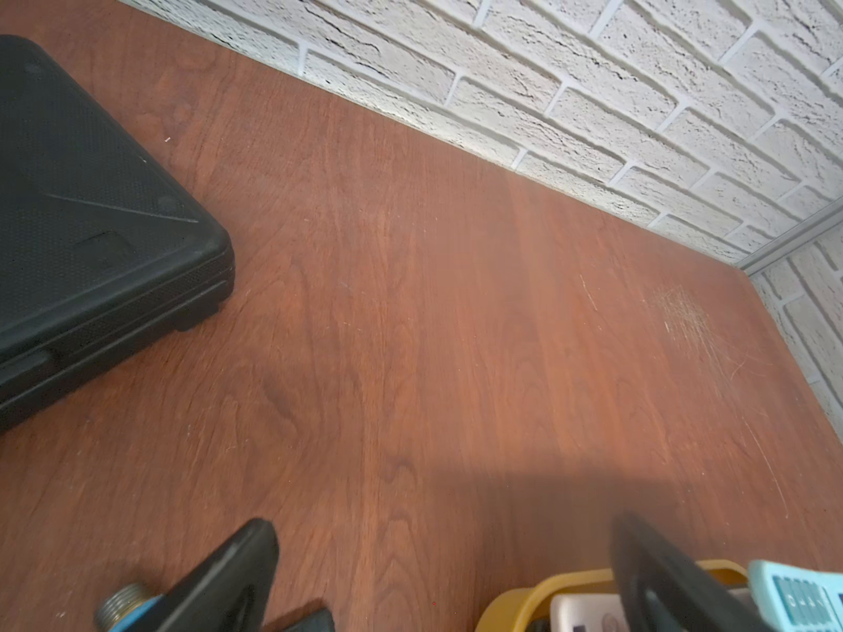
To aim directly at the black moulded case at (58, 218), the end effector must shift, in its own camera frame, up.
To bring the tool in line with the black moulded case at (58, 218), nudge it left.
In the gripper's forward direction, the gap from the tips to the black moulded case at (58, 218) measures 12 centimeters.
